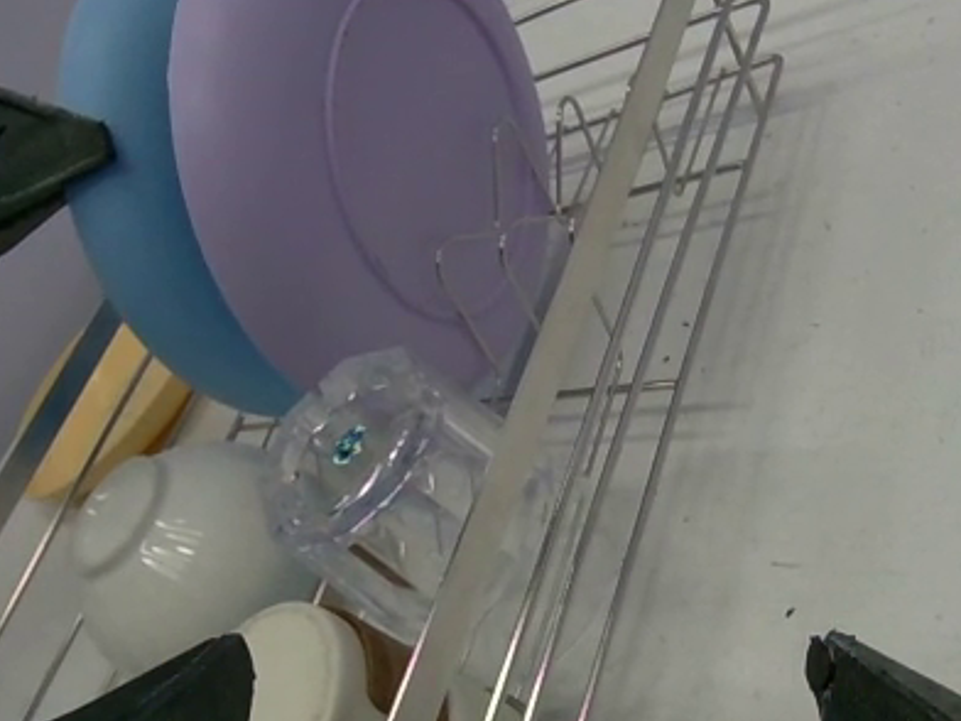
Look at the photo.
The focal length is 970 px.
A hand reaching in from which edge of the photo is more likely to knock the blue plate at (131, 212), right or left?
left
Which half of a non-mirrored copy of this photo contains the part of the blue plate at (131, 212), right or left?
left
